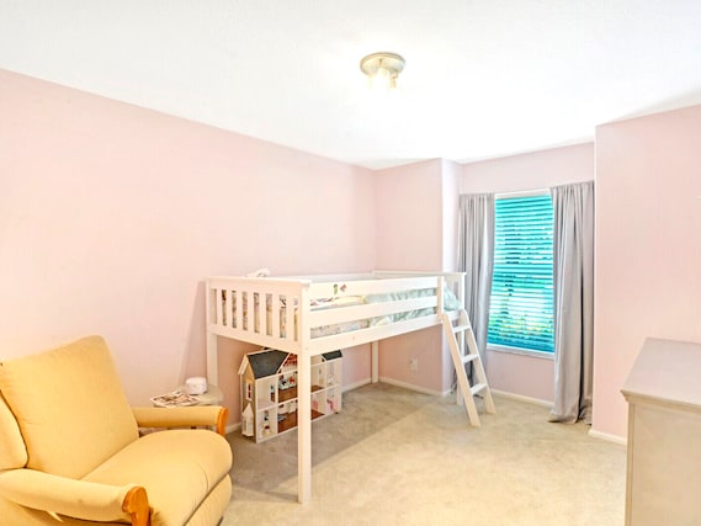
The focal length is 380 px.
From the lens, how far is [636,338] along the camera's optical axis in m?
2.67

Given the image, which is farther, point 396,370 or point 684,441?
point 396,370

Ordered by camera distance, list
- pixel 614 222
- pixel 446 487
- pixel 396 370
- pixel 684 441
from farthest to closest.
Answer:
pixel 396 370
pixel 614 222
pixel 446 487
pixel 684 441

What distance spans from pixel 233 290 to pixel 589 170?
2978 millimetres

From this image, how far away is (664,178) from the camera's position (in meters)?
2.54

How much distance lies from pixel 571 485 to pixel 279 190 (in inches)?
113

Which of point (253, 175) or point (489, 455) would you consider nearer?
point (489, 455)

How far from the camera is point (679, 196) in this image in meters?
2.49

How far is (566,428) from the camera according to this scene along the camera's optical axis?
3.00m

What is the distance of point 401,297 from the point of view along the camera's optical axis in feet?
9.61

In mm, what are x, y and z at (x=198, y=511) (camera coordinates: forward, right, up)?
(1599, -633, -1038)

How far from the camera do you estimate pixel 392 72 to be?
192 cm

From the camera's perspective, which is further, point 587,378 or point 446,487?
point 587,378

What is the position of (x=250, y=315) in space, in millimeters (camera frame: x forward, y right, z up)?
(2430, -633, -335)

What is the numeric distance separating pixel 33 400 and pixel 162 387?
1.04 m

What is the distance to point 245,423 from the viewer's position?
282cm

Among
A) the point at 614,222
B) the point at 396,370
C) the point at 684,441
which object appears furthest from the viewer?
the point at 396,370

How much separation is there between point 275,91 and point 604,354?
9.44ft

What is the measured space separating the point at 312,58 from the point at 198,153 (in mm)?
1270

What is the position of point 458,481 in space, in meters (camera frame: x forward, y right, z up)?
(2.28, 0.64, -1.29)

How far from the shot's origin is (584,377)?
10.3 ft

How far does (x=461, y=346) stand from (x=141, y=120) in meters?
3.13

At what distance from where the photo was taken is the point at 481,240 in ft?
12.3
